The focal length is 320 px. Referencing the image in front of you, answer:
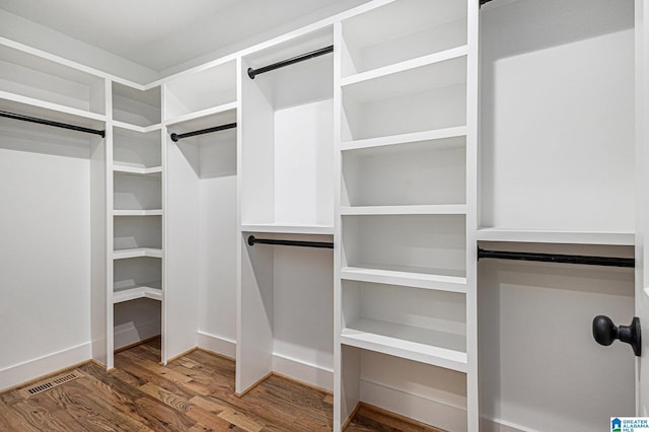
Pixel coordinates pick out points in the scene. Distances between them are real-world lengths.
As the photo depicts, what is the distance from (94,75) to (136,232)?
1276mm

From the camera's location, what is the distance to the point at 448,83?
64.7 inches

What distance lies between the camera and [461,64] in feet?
4.72

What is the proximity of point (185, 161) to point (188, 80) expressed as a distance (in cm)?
62

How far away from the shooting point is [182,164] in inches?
101

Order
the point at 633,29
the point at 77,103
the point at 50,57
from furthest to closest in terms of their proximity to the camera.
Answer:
1. the point at 77,103
2. the point at 50,57
3. the point at 633,29

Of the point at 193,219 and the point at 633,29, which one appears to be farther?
the point at 193,219

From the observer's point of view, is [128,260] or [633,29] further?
[128,260]

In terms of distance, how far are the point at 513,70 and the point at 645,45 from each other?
3.62 ft

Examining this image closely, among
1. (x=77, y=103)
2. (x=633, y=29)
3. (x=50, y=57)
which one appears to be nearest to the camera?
(x=633, y=29)

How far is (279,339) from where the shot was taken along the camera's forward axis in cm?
231

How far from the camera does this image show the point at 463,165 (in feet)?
5.34

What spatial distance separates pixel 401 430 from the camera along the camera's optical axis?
1.72m

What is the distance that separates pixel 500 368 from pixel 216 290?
207cm

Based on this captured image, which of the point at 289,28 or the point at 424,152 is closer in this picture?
the point at 424,152

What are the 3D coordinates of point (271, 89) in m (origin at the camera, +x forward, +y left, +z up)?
(2.27, 0.38, 0.90)

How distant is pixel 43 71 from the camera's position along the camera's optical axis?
7.45 feet

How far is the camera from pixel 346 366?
1.73m

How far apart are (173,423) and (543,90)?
8.28 ft

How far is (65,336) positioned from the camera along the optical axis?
2.42 m

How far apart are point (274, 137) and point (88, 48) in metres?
1.74

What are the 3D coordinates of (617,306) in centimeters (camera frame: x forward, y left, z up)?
(132, -121, -38)

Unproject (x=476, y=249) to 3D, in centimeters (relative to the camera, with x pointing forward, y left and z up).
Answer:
(134, -64, -14)
